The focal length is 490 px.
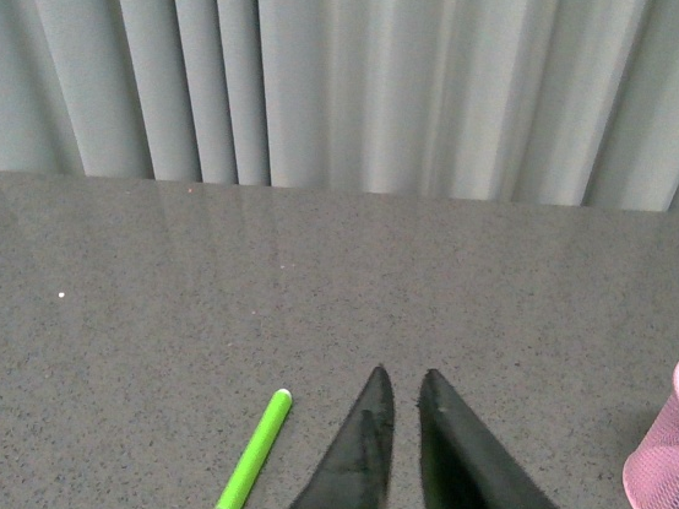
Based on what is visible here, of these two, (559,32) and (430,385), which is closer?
(430,385)

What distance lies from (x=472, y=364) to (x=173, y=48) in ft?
1.658

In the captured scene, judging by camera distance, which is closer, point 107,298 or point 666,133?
point 107,298

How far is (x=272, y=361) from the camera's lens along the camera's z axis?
1.346 ft

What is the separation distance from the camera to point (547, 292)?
49.4cm

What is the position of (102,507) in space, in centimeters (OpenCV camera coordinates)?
(-14.8, 15.7, 30.1)

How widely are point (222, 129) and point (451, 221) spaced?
32.0cm

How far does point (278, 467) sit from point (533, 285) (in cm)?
32.4

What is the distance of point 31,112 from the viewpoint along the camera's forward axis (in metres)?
0.700

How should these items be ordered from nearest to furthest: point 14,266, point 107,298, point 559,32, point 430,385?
1. point 430,385
2. point 107,298
3. point 14,266
4. point 559,32

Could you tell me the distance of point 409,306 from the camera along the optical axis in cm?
47.4

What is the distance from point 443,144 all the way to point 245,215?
27.6cm

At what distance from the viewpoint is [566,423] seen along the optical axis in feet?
1.162

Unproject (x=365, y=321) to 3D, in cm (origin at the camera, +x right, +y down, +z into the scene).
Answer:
(2.5, 6.3, 45.2)

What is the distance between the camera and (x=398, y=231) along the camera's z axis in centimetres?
60.0

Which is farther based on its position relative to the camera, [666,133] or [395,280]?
[666,133]

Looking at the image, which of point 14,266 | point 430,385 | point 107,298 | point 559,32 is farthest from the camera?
point 559,32

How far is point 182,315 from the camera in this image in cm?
46.0

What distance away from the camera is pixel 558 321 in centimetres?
45.4

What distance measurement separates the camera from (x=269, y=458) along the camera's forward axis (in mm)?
330

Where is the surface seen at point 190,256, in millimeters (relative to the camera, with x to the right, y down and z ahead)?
(-164, 3, 546)

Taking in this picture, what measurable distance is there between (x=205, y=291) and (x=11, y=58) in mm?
449

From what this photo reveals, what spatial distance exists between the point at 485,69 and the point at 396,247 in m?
0.237
